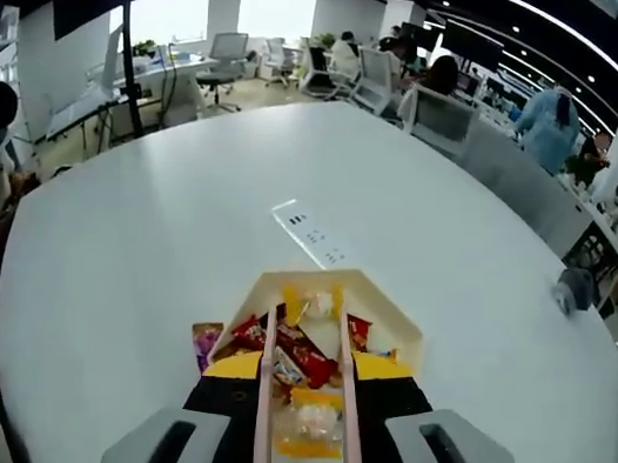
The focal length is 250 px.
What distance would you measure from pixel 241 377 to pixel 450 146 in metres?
1.704

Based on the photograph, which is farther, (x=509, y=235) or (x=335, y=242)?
(x=509, y=235)

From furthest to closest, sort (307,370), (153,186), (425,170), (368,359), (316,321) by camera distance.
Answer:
(425,170), (153,186), (316,321), (307,370), (368,359)

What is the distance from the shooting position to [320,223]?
38.0cm

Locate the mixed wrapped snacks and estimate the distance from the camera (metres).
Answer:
(307,355), 0.221 metres

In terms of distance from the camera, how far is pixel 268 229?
357 mm

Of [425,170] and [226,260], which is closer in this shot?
[226,260]

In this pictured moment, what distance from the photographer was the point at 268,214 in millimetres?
379

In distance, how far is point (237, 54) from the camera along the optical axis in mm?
2091

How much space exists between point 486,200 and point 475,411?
55.2 cm

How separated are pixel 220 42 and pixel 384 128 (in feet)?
8.257

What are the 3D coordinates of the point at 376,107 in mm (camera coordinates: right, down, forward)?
(531, -982, 1737)

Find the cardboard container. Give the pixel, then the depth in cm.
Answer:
(395, 314), 25.7 cm

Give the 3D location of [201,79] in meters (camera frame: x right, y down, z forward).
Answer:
(-1.057, -1.512, 1.951)

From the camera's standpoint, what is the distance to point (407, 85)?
66.95 inches

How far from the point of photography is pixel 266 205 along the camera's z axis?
39.4 centimetres

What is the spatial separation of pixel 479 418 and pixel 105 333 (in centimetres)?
47.1

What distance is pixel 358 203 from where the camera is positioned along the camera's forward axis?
1.417 feet

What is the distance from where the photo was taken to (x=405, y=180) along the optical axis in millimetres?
524
